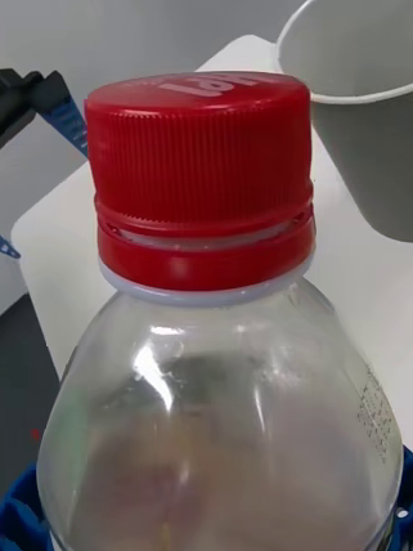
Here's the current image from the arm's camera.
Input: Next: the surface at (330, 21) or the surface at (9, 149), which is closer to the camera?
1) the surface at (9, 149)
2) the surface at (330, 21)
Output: 2
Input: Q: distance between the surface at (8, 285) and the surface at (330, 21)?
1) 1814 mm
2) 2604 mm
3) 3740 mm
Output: 1
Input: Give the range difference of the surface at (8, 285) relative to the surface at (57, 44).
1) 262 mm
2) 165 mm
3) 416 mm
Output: 3
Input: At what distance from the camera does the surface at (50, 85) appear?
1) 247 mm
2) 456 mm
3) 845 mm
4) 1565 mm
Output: 2
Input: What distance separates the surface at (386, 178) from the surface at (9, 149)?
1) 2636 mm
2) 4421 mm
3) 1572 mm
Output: 3
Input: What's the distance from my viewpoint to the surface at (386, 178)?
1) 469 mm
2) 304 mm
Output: 1
